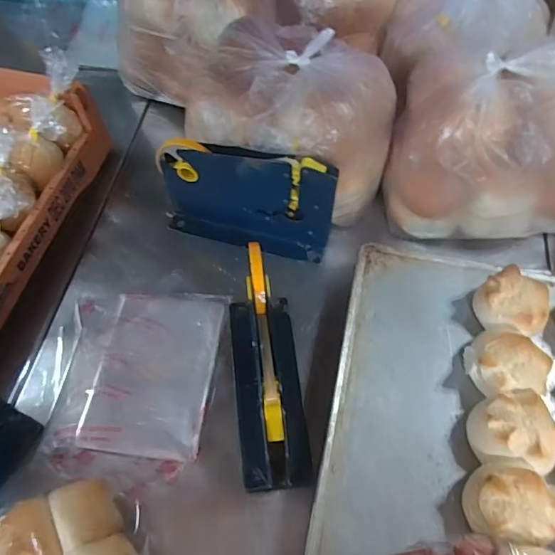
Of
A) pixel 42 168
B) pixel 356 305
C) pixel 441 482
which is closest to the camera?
pixel 441 482

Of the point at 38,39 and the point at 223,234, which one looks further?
the point at 38,39

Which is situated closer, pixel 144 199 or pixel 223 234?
pixel 223 234

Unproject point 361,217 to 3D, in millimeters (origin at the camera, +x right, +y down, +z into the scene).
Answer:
(122, -87, 692)

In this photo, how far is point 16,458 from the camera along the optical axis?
51.9cm

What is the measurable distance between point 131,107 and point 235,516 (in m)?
0.67

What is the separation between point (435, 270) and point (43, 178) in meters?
0.51

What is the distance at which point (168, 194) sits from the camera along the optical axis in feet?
2.11

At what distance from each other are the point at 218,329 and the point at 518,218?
0.39m

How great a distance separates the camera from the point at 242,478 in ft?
1.63

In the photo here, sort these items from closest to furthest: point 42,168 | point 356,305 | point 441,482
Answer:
1. point 441,482
2. point 356,305
3. point 42,168

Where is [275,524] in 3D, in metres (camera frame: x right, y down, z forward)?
(-0.002, 0.247, 0.480)

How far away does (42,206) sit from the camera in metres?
0.60

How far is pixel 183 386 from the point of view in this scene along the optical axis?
543 mm

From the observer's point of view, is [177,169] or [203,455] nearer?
[203,455]

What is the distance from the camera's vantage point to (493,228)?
0.61 meters

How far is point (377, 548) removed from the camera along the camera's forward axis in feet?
1.43

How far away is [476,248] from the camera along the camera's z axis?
25.59 inches

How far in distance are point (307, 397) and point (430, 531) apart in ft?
0.57

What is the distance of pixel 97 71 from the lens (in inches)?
32.22

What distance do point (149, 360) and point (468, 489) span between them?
357 millimetres

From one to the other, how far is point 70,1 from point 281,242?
678 mm

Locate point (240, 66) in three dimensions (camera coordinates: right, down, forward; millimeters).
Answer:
(-42, -240, 546)
